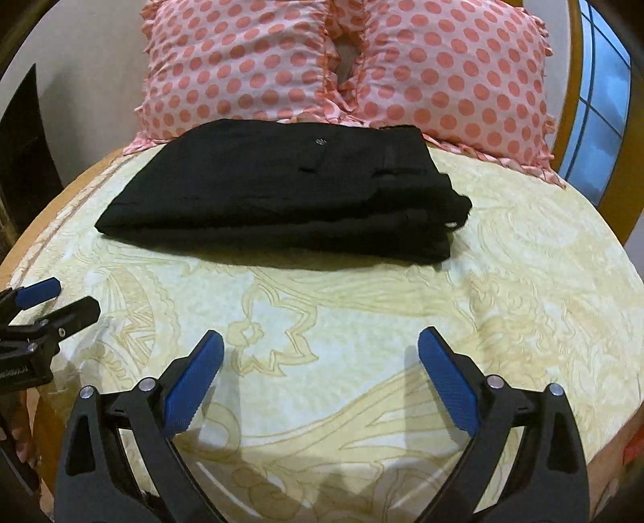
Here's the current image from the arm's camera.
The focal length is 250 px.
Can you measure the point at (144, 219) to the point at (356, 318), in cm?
17.8 centimeters
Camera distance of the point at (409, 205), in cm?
14.5 centimeters
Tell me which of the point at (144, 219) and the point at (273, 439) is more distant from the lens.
the point at (144, 219)
